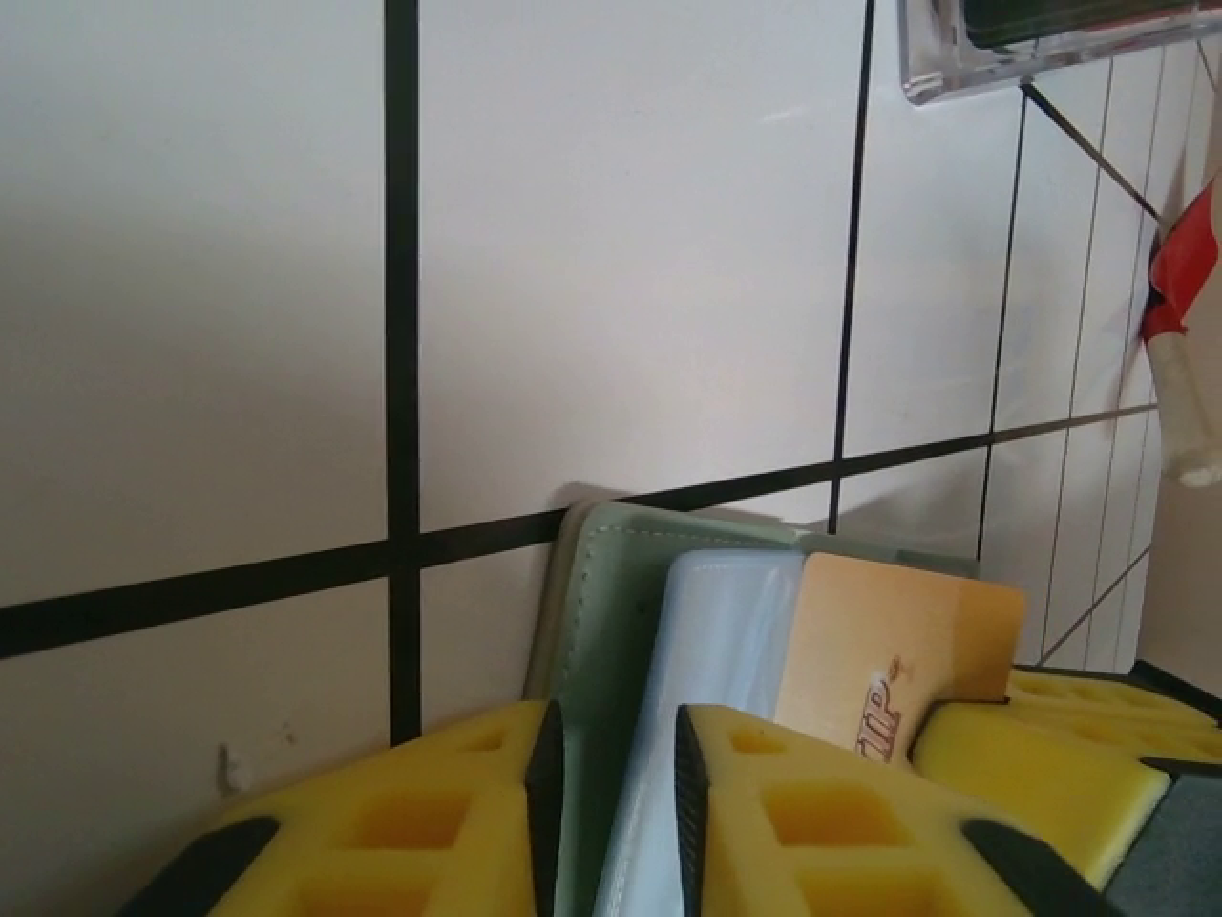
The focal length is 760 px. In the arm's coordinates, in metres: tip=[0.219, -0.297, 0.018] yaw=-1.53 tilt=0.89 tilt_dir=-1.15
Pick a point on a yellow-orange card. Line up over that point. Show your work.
Yellow-orange card: at (888, 639)
Spot straight below the gripper: (598, 729)
Gap right in the picture ≈ 0.076 m
Gap up in the picture ≈ -0.009 m (measured in the arm's xy plane; from this camera angle, the point appears above the landing spot)
Picture right, in the arm's axes = (cos(yaw), sin(yaw)) = (cos(-1.53), sin(-1.53)) = (0.041, -0.999)
Picture up, in the arm's axes = (-sin(yaw), cos(yaw)) = (0.999, 0.041)
Move = gap right * picture right + gap up * picture up = 0.076 * (0.041, -0.999) + (-0.009) * (0.999, 0.041) = (-0.006, -0.076) m
Goal = tip + move = (0.219, -0.297) + (-0.006, -0.076) = (0.213, -0.373) m
Distance to move = sqrt((-0.006)^2 + (-0.076)^2) = 0.076 m
Lined up already (within 0.02 m)? 0.076 >= 0.02, so no
